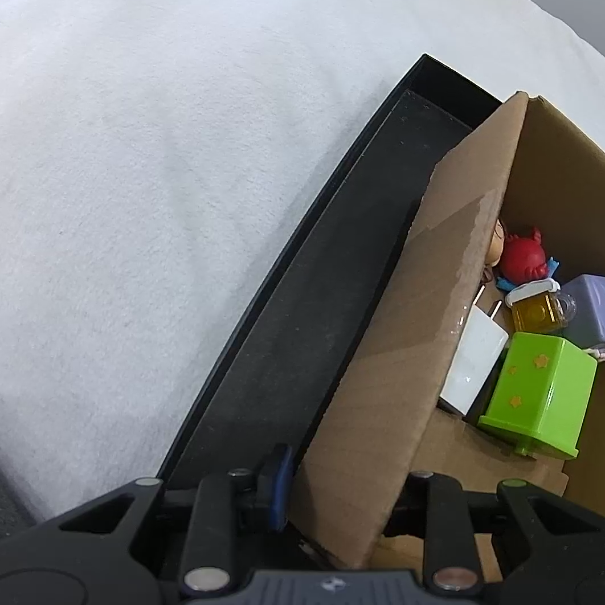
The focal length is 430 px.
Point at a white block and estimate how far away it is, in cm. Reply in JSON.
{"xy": [474, 366], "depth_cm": 19.9}
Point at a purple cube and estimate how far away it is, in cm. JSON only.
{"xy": [602, 310], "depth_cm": 19.5}
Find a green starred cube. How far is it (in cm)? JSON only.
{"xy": [536, 395], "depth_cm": 17.9}
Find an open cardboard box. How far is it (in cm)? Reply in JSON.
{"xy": [451, 291], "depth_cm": 12.1}
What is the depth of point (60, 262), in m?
0.17
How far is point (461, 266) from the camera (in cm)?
12.2
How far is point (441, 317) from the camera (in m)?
0.12
